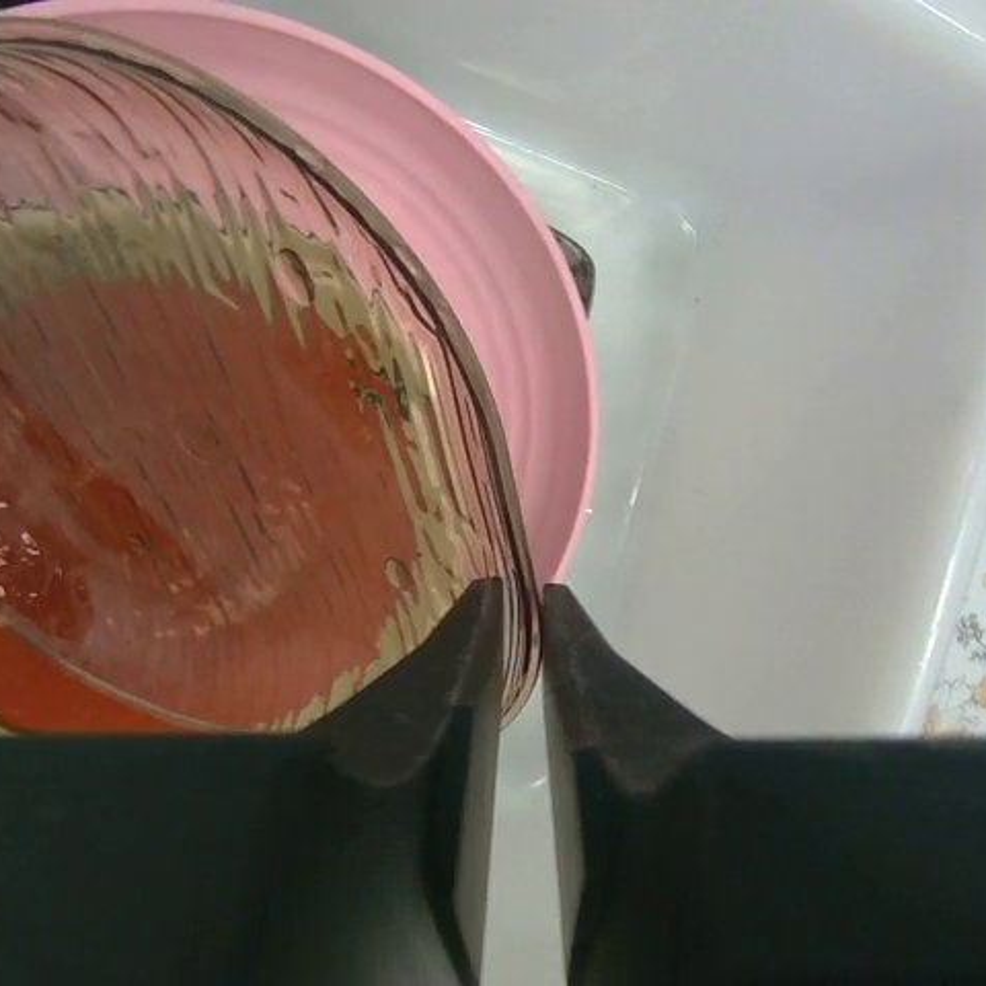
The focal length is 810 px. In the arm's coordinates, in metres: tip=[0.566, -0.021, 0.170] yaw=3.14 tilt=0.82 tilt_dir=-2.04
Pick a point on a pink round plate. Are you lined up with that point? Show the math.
Pink round plate: at (409, 153)
Spot straight below the gripper: (520, 597)
Gap right in the image ≈ 0.003 m
Gap up in the image ≈ 0.094 m
Image right, in the arm's axes = (cos(yaw), sin(yaw)) = (cos(3.14), sin(3.14)) = (-1.000, 0.002)
Image up, in the arm's axes = (-sin(yaw), cos(yaw)) = (-0.002, -1.000)
Move = gap right × image right + gap up × image up = 0.003 × (-1.000, 0.002) + 0.094 × (-0.002, -1.000) = (-0.003, -0.094) m
Goal = tip + move = (0.566, -0.021) + (-0.003, -0.094) = (0.563, -0.115) m
Length of the move = √((-0.003)² + (-0.094)²) = 0.094 m
Lined up (within 0.02 m)? 0.094 ≥ 0.02, so no
